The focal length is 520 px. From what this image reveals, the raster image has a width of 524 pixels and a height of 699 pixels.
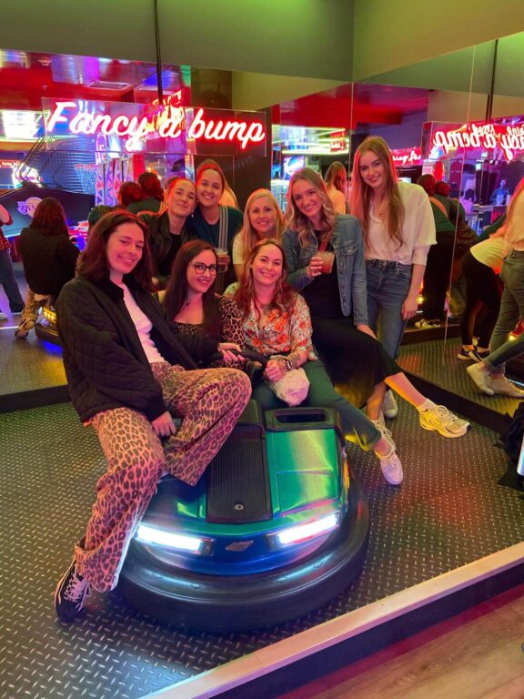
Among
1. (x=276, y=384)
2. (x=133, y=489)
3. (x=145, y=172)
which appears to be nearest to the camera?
(x=133, y=489)

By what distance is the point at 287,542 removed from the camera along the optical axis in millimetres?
1610

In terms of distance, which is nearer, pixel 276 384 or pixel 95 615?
pixel 95 615

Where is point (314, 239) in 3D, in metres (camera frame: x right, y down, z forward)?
(0.25, -0.52, 2.45)

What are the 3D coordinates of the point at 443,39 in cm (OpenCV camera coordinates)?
(123, -211, 352)

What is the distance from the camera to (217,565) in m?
1.60

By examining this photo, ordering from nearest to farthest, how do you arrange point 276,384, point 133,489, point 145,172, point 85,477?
point 133,489
point 276,384
point 85,477
point 145,172

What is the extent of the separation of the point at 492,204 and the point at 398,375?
79.2 inches

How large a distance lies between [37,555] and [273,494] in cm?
101

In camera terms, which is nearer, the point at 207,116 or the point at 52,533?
the point at 52,533

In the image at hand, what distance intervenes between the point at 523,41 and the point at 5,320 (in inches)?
189

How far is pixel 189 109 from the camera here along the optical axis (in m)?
3.75

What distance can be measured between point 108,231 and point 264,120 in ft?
9.37

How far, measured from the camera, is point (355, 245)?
2.48 metres

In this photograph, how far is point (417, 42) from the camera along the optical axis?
3.72 metres

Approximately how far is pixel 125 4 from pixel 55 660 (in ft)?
12.5

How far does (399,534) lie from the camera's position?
2.08 m

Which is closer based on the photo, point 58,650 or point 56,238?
point 58,650

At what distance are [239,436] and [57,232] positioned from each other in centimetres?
275

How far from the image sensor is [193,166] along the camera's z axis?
3.93 meters

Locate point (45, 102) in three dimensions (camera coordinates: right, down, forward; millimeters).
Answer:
(-1405, -1606, 3369)

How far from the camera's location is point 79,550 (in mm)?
1547

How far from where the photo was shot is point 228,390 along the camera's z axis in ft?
5.59
